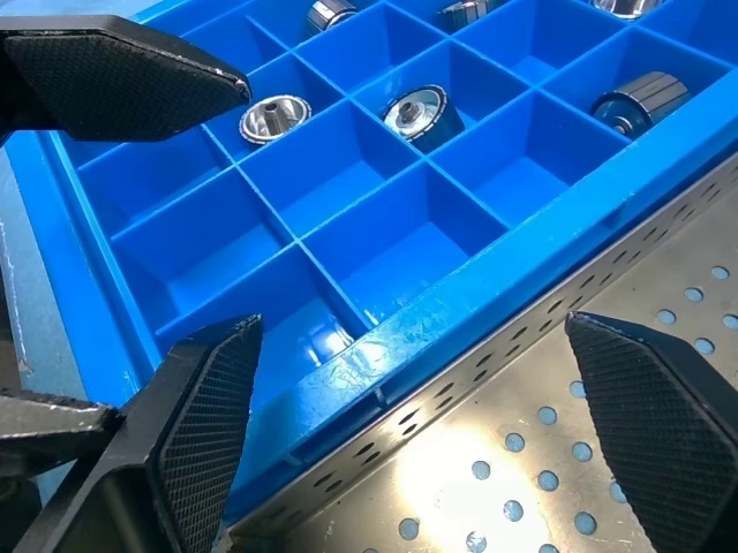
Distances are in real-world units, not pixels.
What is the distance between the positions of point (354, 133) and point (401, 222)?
5.3 centimetres

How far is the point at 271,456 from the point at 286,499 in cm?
2.7

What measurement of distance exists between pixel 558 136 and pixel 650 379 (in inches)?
5.65

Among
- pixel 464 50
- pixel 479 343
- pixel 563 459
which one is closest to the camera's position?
pixel 479 343

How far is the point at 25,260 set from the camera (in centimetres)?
23.4

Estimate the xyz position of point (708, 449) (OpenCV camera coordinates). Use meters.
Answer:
(0.047, 0.023, 0.061)

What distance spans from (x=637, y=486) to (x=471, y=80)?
0.616 ft

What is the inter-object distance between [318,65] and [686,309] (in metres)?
0.202

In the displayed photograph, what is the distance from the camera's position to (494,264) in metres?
0.127

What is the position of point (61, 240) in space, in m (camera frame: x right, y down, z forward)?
(-0.101, -0.013, 0.151)

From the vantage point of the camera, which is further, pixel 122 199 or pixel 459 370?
pixel 122 199

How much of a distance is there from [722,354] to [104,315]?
211mm

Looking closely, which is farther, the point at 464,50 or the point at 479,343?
the point at 464,50

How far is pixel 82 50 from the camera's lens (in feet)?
0.290

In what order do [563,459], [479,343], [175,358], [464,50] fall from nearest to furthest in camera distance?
[175,358], [479,343], [563,459], [464,50]

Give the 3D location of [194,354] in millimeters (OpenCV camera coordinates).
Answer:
(-28, 13, 75)

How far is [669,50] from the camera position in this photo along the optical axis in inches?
7.44

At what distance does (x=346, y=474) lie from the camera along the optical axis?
147 millimetres

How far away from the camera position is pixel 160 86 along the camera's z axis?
9.6 cm

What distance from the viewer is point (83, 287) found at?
13.9 cm

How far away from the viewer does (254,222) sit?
21.0 cm

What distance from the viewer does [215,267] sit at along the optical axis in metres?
0.205

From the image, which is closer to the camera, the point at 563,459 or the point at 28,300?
the point at 563,459
